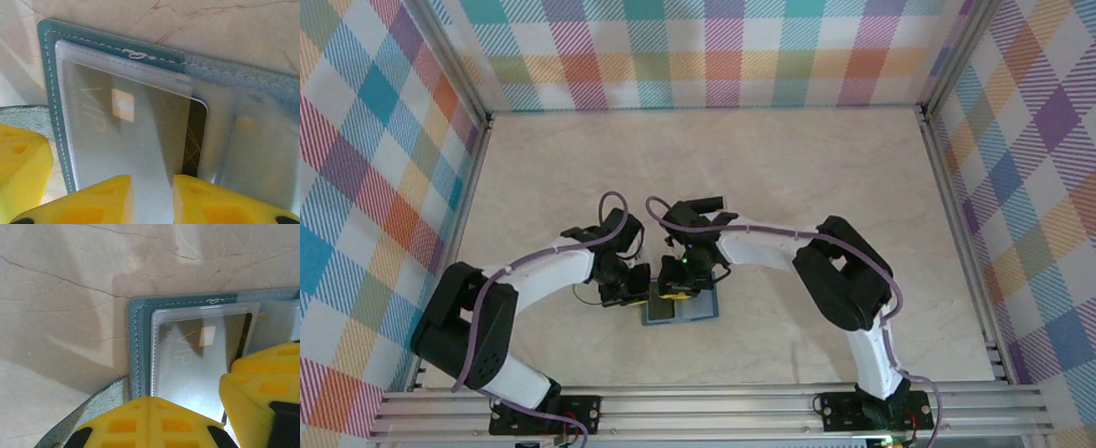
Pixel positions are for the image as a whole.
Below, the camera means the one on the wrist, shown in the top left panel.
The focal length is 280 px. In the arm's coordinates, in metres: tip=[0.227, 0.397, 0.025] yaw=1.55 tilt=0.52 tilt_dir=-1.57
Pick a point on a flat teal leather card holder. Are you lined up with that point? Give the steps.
Flat teal leather card holder: pixel (111, 50)
Where the gripper would land: (162, 176)
Offset right in the image ≈ -0.019 m
Offset up in the image ≈ 0.045 m
Image right, in the arm's axes = (cos(yaw), sin(yaw)) = (cos(1.55), sin(1.55)) = (0.021, 1.000)
Image up, in the arm's axes = (-sin(yaw), cos(yaw)) = (-1.000, 0.021)
Move = offset right · image right + offset up · image up = -0.019 · (0.021, 1.000) + 0.045 · (-1.000, 0.021) = (-0.045, -0.018) m
Target = tip + move = (0.227, 0.397) + (-0.045, -0.018) = (0.182, 0.379) m
Length of the move = √((-0.045)² + (-0.018)²) = 0.048 m
Lined up (within 0.02 m)? 0.048 ≥ 0.02, so no
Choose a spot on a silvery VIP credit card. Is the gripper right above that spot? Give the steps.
Silvery VIP credit card: pixel (144, 126)
Where the gripper would land: (162, 176)
Offset right in the image ≈ -0.006 m
Offset up in the image ≈ 0.020 m
Image right, in the arm's axes = (cos(yaw), sin(yaw)) = (cos(1.55), sin(1.55)) = (0.021, 1.000)
Image up, in the arm's axes = (-sin(yaw), cos(yaw)) = (-1.000, 0.021)
Move = offset right · image right + offset up · image up = -0.006 · (0.021, 1.000) + 0.020 · (-1.000, 0.021) = (-0.020, -0.006) m
Target = tip + move = (0.227, 0.397) + (-0.020, -0.006) = (0.207, 0.391) m
Length of the move = √((-0.020)² + (-0.006)²) = 0.021 m
Lined up (within 0.02 m)? 0.021 ≥ 0.02, so no
